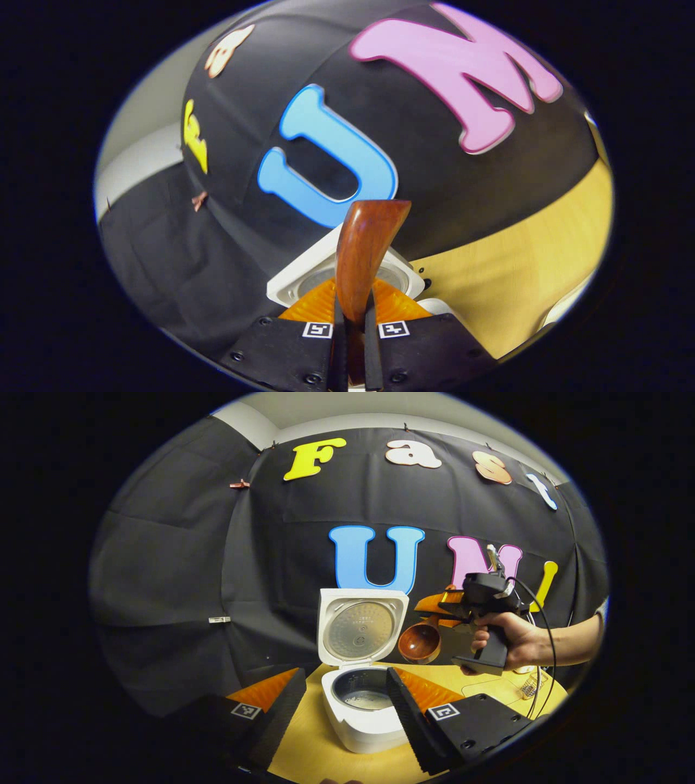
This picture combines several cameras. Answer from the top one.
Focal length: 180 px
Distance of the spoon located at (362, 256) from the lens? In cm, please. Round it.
8 centimetres.
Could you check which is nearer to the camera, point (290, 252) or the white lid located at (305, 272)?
The white lid located at (305, 272).
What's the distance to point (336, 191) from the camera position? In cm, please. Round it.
36 centimetres.
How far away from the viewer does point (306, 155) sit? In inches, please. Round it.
13 inches.
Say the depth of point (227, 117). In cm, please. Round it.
30 centimetres.
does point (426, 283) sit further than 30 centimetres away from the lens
Yes.
